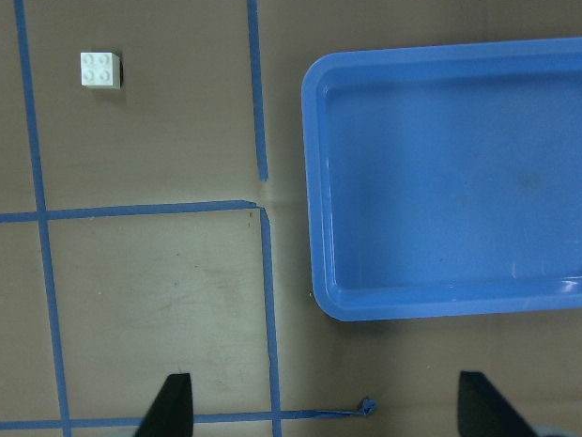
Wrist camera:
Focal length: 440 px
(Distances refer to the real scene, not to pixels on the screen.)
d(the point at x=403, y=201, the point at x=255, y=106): 0.182 m
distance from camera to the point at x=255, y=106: 0.450 m
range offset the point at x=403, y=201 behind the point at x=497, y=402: 0.333 m
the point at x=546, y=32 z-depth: 0.435 m
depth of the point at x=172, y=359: 0.480 m
